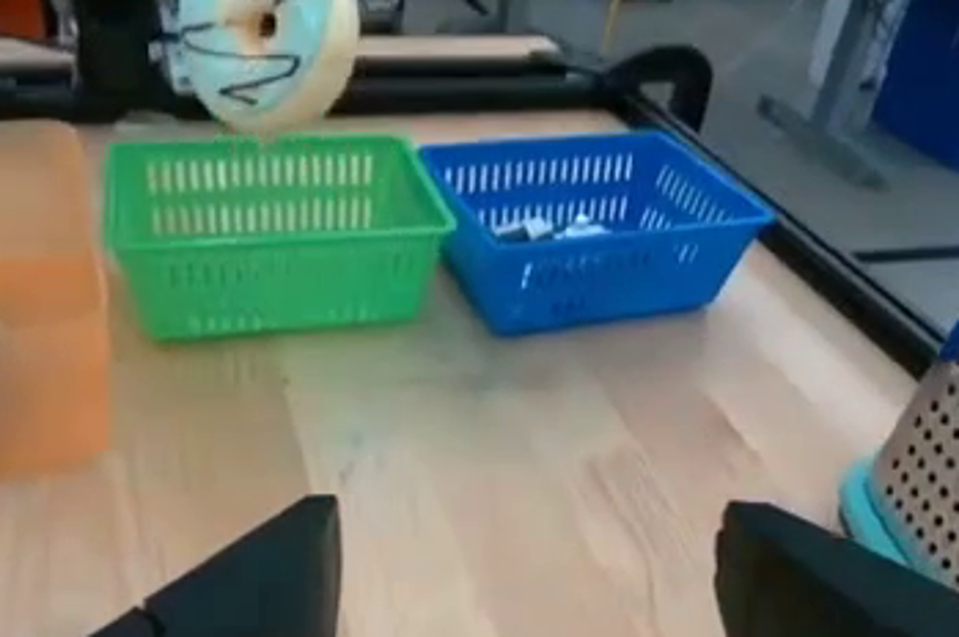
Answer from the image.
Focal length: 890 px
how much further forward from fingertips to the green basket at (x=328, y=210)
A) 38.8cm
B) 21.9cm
A
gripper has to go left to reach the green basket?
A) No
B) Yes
B
